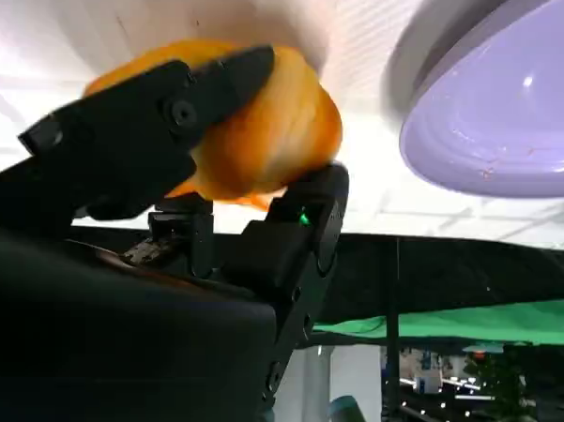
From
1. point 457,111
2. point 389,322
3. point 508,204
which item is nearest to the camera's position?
point 457,111

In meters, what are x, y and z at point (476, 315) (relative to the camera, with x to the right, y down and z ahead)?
(0.415, 0.224, 0.779)

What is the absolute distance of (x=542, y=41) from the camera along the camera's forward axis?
0.493ft

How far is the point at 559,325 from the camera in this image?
781 mm

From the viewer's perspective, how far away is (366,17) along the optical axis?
14.3 cm

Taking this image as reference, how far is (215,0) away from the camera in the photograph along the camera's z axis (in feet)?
0.453

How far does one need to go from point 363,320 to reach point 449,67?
2.338 ft

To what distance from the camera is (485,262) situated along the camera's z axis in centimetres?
79.3

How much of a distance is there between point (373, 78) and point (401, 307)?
696 mm

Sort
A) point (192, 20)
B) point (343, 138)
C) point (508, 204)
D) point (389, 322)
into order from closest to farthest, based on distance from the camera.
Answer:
point (192, 20), point (343, 138), point (508, 204), point (389, 322)

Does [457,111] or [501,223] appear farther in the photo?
[501,223]

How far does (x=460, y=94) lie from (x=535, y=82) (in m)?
0.034

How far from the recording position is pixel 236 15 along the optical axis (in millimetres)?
145

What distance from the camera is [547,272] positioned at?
31.20 inches

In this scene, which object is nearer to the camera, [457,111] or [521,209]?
[457,111]

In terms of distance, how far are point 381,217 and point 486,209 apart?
95mm

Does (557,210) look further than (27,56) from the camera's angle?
Yes

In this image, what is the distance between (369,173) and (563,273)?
30.40 inches

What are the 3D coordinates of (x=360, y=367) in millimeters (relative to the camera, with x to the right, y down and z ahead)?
(298, 593, 1382)

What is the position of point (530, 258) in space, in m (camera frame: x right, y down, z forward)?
(0.542, 0.104, 0.795)

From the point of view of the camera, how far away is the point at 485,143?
0.216 meters

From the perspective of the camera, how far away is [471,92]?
0.178 meters

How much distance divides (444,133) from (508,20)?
0.095 metres
